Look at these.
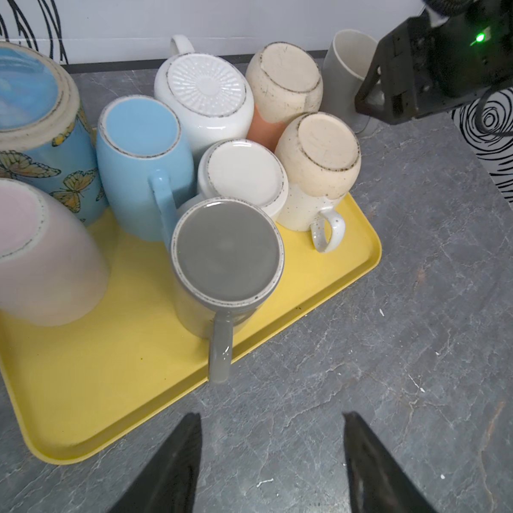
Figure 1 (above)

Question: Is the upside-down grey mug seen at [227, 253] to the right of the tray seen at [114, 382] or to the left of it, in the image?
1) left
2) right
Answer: 2) right

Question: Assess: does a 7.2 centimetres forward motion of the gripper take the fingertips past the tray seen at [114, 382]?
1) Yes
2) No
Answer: 2) No

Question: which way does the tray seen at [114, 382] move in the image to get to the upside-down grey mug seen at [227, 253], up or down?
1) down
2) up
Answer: 2) up

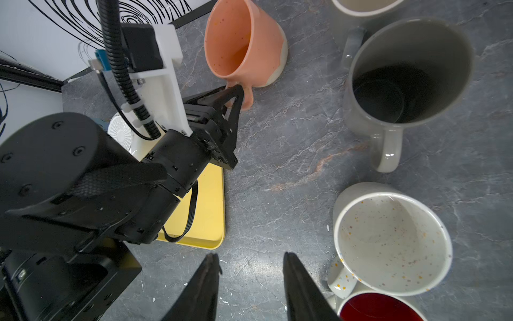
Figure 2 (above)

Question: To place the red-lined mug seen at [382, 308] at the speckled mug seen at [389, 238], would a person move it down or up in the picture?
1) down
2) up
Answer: 2) up

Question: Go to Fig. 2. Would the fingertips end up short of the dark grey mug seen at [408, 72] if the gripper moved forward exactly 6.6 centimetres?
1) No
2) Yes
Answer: 2) Yes

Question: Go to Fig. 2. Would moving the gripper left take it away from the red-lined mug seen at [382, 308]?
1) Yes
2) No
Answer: 1) Yes

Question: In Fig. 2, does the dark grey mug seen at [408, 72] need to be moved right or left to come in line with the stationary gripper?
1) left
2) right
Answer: 1) left

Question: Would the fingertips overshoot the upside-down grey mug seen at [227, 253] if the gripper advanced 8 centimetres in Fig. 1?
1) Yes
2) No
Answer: 2) No

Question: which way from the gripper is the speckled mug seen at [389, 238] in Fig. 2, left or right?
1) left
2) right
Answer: 2) right

